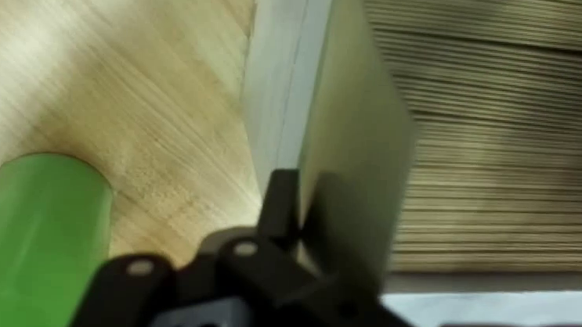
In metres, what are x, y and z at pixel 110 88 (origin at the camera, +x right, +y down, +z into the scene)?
(-0.094, -0.040, 0.313)

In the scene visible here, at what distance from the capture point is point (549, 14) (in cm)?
16.6

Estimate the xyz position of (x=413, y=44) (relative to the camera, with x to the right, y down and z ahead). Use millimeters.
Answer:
(36, -35, 166)

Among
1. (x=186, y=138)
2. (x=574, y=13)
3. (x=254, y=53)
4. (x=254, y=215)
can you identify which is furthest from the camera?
(x=254, y=215)

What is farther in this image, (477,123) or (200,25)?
(200,25)

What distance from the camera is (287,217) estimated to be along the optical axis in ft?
0.430

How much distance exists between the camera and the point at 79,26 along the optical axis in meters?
0.295

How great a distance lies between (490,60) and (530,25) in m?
0.016

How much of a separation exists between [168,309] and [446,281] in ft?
0.425

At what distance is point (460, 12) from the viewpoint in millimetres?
163

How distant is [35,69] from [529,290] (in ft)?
0.835

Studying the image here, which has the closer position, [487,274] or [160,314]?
[160,314]

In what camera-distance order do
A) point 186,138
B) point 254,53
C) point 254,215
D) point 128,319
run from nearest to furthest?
point 128,319 < point 254,53 < point 186,138 < point 254,215

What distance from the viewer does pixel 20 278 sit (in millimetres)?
228

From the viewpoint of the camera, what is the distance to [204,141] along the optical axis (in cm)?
33.6

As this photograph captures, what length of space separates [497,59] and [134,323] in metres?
0.130

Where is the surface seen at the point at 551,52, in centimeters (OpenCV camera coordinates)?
(8.3, -3.5, 17.3)

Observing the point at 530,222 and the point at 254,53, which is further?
the point at 254,53

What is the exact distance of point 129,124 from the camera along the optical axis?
1.064 ft

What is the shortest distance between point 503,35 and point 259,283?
112 millimetres

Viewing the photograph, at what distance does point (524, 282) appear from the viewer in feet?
0.701

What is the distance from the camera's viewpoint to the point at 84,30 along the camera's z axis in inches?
11.65

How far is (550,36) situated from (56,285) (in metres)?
0.202
